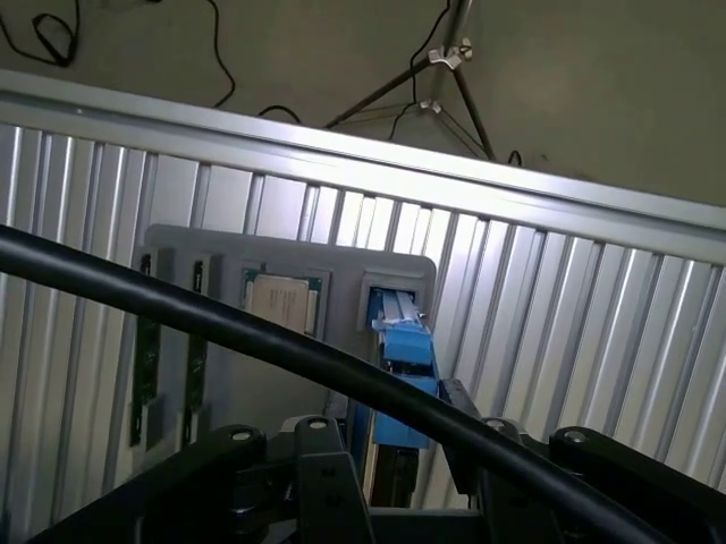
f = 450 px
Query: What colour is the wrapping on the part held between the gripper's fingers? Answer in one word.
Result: Blue
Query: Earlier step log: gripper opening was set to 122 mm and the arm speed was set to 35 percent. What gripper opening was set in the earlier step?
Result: The gripper opening was set to 122 mm.
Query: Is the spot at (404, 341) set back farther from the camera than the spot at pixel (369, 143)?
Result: No
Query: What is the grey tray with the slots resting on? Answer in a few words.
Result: A ridged, silvery metal surface
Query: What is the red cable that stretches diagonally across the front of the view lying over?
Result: The cable is black, not red.
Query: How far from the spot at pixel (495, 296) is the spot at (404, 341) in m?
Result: ~0.179 m
